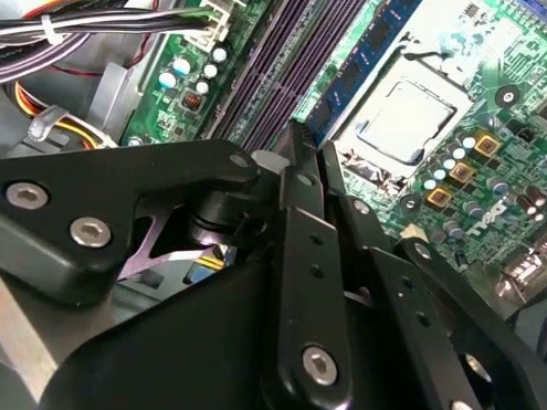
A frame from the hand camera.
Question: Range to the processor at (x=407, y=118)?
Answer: 8.4 inches

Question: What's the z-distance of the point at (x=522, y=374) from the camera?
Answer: 3.5 inches

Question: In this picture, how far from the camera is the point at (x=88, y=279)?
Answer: 2.7 inches

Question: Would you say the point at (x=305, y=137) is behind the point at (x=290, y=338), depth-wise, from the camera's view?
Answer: yes

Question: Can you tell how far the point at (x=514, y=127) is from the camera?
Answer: 8.7 inches

